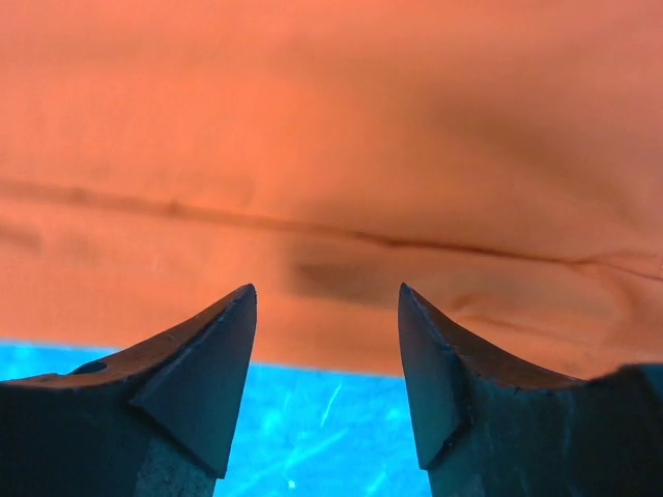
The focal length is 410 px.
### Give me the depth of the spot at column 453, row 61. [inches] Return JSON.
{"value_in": 6.0}

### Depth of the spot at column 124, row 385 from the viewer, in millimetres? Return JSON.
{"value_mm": 62}

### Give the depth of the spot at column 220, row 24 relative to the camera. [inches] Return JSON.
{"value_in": 5.8}

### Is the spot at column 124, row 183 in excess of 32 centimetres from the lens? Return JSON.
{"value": false}

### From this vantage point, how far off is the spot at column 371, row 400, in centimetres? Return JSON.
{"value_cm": 21.7}

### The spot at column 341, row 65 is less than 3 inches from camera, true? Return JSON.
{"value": false}

